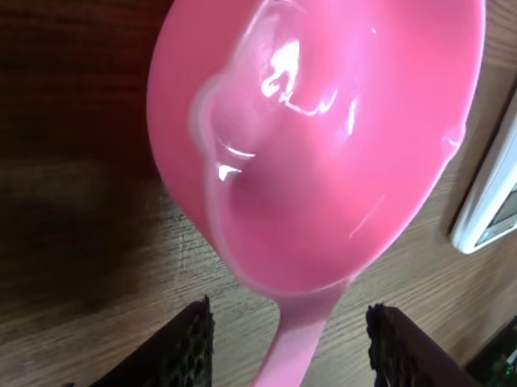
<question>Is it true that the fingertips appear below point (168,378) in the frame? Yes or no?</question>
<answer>no</answer>
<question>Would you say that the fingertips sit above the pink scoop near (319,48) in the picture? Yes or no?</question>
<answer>no</answer>
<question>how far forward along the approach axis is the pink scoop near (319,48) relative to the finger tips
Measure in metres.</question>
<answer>0.028</answer>
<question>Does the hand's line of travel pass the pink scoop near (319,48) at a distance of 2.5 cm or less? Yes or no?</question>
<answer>no</answer>
